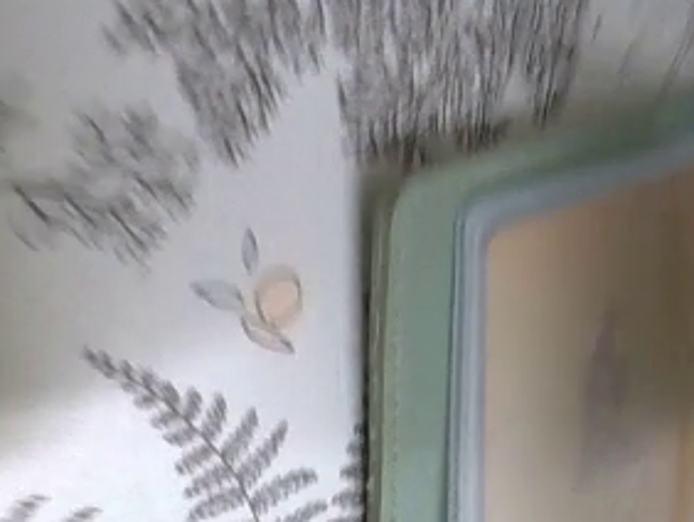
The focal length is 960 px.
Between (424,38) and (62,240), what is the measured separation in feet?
0.187

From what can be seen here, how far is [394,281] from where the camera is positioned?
133 millimetres

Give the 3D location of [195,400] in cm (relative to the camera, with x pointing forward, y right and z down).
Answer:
(12.3, -2.0, 1.8)

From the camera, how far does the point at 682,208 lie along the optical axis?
0.163 m

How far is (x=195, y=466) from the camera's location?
0.414 feet

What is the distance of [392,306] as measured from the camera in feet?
0.441

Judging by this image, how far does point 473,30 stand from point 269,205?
4.0cm

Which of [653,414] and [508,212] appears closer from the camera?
[508,212]

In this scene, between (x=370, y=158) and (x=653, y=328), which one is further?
(x=653, y=328)

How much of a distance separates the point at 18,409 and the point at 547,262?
7.9 cm

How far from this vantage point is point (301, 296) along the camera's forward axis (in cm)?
13.0

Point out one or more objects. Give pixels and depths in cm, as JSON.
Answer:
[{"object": "card holder", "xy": [626, 390], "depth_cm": 16.7}]

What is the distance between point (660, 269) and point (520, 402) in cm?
3.4

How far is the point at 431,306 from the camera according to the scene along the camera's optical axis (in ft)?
0.449

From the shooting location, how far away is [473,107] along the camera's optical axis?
142 millimetres

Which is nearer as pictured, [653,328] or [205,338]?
[205,338]

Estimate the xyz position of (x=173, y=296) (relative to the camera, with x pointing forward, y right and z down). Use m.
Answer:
(0.117, -0.021, 0.004)

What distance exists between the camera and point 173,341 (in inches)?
4.67
